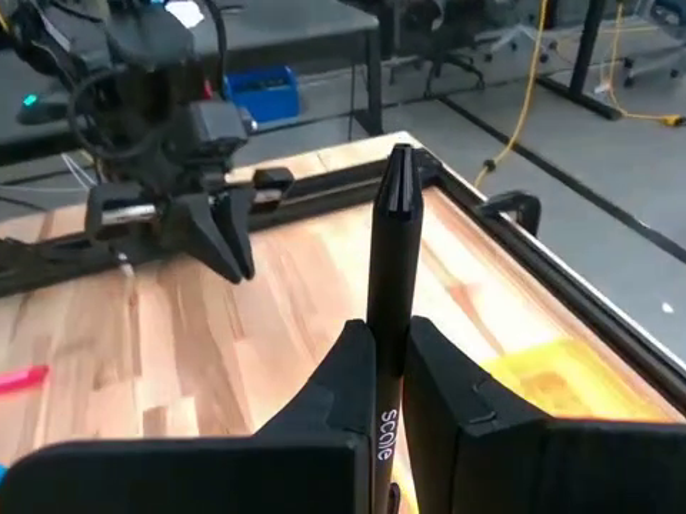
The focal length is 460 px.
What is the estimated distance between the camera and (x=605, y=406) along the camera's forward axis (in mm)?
358

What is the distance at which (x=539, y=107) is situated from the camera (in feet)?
9.720

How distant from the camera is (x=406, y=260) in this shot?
0.293 feet

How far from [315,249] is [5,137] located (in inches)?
22.76

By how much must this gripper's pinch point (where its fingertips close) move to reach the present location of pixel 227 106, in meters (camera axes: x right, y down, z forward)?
(-0.102, -0.140, 0.261)

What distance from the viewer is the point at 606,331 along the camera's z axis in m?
0.416

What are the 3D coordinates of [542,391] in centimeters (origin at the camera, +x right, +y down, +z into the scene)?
(16.3, 11.0, 37.8)

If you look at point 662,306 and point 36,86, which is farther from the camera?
point 662,306

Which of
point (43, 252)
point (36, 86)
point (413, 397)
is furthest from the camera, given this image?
point (36, 86)

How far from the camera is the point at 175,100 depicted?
36.1 centimetres

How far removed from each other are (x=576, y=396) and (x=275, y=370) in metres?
0.254

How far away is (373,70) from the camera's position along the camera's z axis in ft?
8.490

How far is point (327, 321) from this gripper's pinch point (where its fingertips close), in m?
0.357

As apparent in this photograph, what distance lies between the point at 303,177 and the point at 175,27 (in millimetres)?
347

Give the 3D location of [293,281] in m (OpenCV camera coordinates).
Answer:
(-0.055, 0.028, 0.512)

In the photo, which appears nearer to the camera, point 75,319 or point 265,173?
point 265,173

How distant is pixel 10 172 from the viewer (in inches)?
30.44

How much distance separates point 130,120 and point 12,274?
11.48 inches

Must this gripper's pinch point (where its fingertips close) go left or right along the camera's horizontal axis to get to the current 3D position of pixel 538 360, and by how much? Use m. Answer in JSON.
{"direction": "right", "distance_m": 0.151}

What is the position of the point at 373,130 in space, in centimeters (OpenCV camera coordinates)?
(17.8, -73.7, 269.6)

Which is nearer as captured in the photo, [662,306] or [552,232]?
[662,306]

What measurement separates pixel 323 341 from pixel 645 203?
2149mm

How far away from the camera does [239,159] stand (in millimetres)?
2612

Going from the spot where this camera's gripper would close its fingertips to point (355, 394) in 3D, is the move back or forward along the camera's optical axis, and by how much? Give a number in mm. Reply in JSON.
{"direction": "back", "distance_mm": 42}

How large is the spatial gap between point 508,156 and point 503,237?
213.7 cm

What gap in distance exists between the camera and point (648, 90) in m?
3.017

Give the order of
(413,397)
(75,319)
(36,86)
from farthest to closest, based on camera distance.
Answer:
(36,86)
(75,319)
(413,397)
